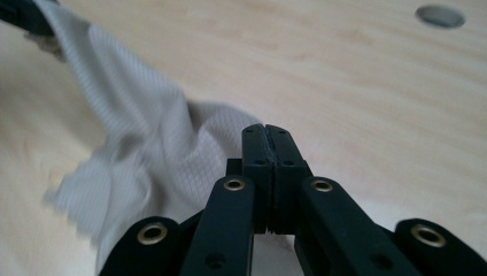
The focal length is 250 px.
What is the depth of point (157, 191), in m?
0.168
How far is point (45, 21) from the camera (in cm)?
16.5
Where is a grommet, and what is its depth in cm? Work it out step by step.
Pixel: (440, 15)
Opposite edges: (415, 16), (464, 16)
Apparent size = 464 - 415 = 49 px
Actual size ≈ 5.3 cm
Distance from the camera = focal length · actual size / apparent size = 250 · 5.3 / 49 = 27.0 cm
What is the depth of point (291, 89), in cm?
22.8
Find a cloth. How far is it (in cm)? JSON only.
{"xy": [131, 128], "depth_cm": 18.6}
